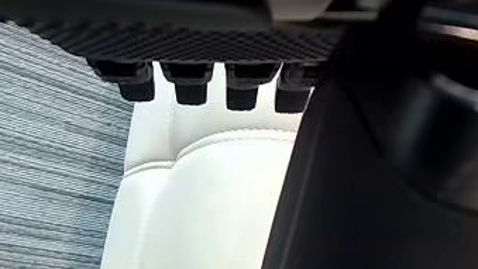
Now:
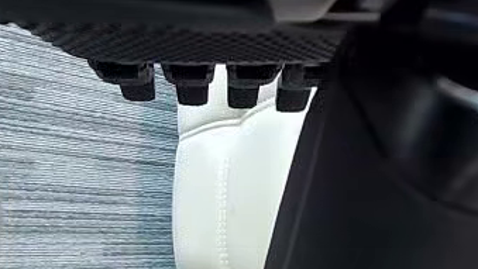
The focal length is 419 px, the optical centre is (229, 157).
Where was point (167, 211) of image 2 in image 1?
[102, 253]
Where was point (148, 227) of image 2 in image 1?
[81, 268]
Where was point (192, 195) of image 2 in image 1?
[118, 239]
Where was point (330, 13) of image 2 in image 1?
on the gripper
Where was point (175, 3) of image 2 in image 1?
on the gripper
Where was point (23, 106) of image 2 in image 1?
out of view
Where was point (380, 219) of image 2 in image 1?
on the gripper
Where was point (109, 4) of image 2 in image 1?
on the gripper
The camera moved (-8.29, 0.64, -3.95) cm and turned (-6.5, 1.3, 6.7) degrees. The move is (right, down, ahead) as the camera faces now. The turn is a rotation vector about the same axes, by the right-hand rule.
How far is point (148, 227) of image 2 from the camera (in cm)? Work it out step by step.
Match in image 1: (81, 268)
Lens distortion: small
With the camera's turn undone = (81, 268) rotated by (6.5, -1.3, -6.7) degrees = (85, 236)
Disparity in x = 85 - 148 = -63 px
Pixels from centre = 85 - 229 = -144 px
Depth = (focal length · move right - pixels from centre · move ahead) / disparity = (419 · (-8.29) - (-144) · (-3.95)) / (-63) = (-3473.51 - 568.8) / (-63) = -4042.31 / (-63) = 64.2 cm
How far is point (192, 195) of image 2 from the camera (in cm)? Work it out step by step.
Match in image 1: (118, 239)
Lens distortion: small
With the camera's turn undone = (118, 239) rotated by (6.5, -1.3, -6.7) degrees = (117, 204)
Disparity in x = 117 - 192 = -75 px
Pixels from centre = 117 - 229 = -112 px
Depth = (focal length · move right - pixels from centre · move ahead) / disparity = (419 · (-8.29) - (-112) · (-3.95)) / (-75) = (-3473.51 - 442.4) / (-75) = -3915.91 / (-75) = 52.2 cm
